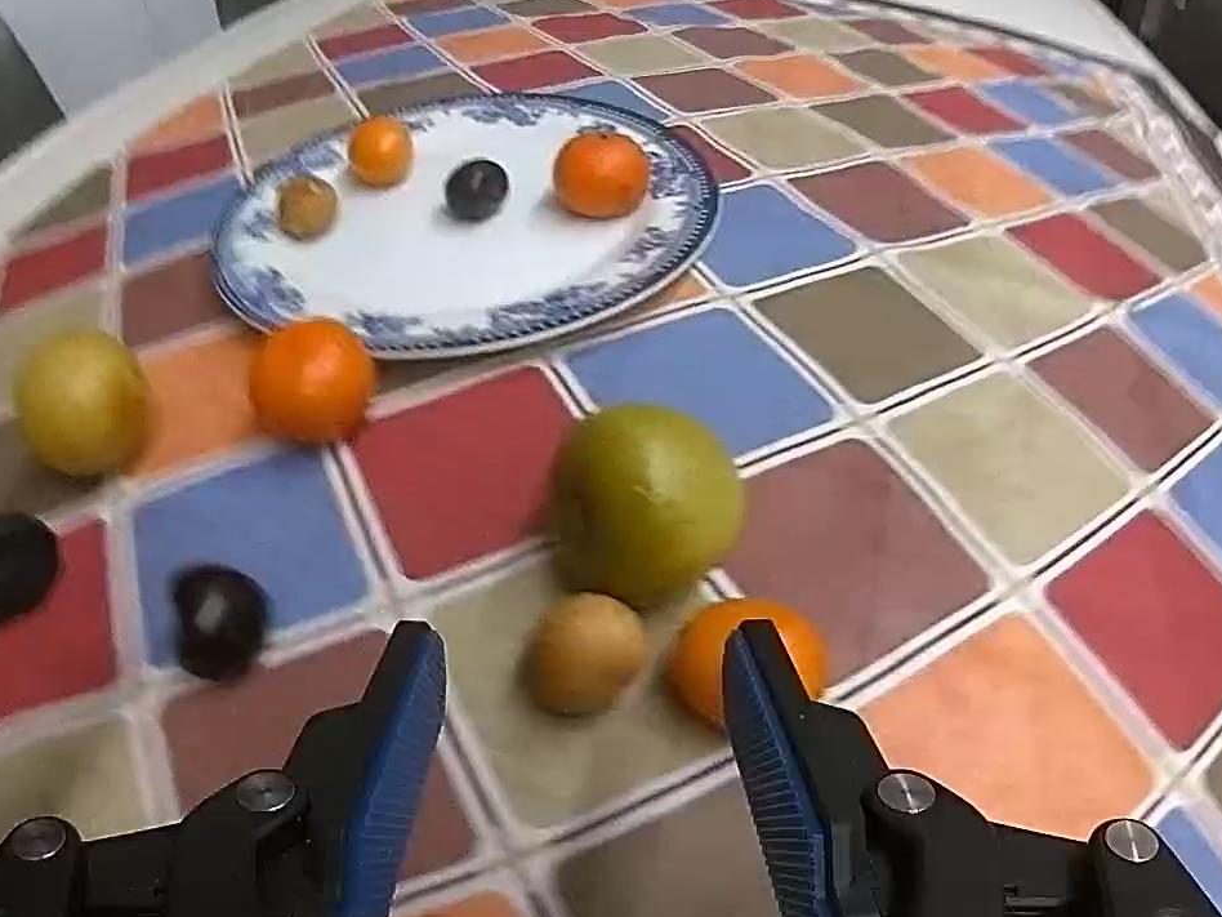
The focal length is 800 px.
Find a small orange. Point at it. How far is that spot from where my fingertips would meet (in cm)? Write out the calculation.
Where the fingertips would meet: at (589, 647), depth ≈ 12.9 cm
Small orange: at (310, 374), depth ≈ 22.2 cm
Ahead = object depth − fingertip depth = 22.2 − 12.9 = 9.3 cm
Right of the fingertips ≈ -8.1 cm
Down from the fingertips ≈ -5.2 cm
Distance = √(ahead² + right² + down²) = √(9.3² + (-8.1)² + (-5.2)²) = 13.4 cm
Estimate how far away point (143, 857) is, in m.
0.069
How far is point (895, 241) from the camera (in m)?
0.322
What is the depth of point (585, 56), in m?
0.488
